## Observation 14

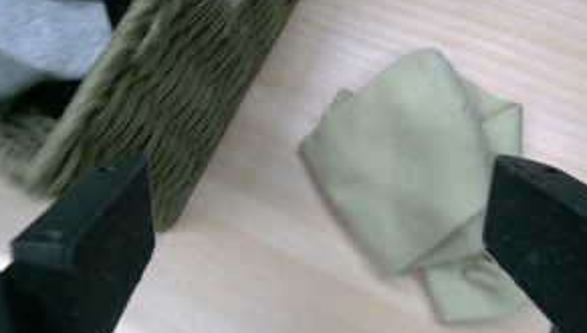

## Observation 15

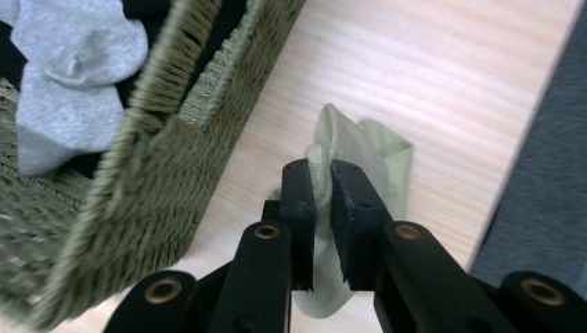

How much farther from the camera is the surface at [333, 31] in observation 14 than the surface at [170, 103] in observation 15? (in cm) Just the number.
13.0
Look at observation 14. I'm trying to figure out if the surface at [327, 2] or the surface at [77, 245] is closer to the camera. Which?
surface at [77, 245]
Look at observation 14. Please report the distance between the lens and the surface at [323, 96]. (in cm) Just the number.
23.6
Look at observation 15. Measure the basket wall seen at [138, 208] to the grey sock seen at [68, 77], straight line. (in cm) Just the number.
13.6
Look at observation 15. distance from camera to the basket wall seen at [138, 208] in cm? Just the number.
13.0
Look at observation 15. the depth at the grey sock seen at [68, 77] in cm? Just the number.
20.1
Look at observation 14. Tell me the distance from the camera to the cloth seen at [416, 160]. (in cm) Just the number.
20.7
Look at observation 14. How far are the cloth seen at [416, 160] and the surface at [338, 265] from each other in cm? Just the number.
6.3
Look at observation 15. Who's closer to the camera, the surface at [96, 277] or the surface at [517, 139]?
surface at [96, 277]
